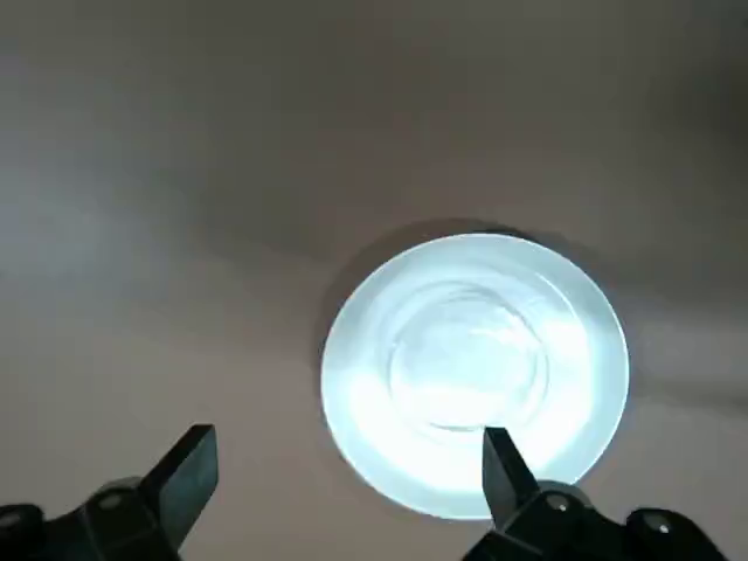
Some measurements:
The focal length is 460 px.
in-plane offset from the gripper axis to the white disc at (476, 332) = 6.8 centimetres right / 0.6 centimetres up
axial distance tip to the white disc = 12.8 centimetres
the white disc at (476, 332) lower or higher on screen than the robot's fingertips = higher
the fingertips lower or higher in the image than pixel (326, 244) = lower
